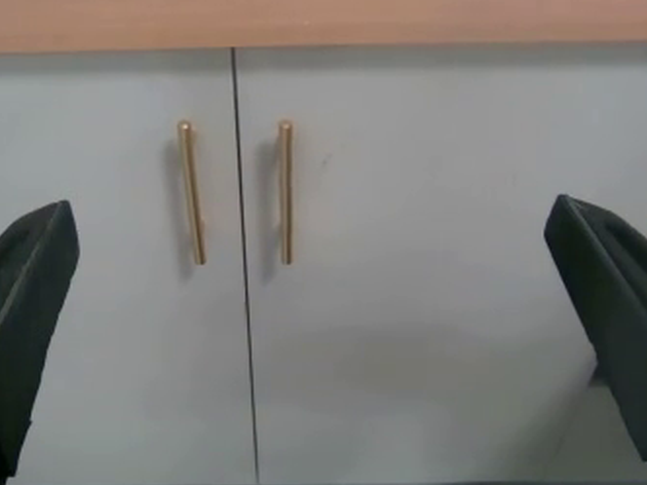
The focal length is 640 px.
1. I want the one farther from the camera, the spot at <316, 174> or the spot at <34, 36>.
1: the spot at <34, 36> 2: the spot at <316, 174>
2: the spot at <316, 174>
2. How far apart are the spot at <316, 174> and the spot at <431, 394> in real space, point to point?
1: 0.363 m 2: 0.231 m
1: 0.363 m
3. Depth to the spot at <431, 394>, please.
1: 1.570 m 2: 0.785 m 3: 0.393 m
2: 0.785 m
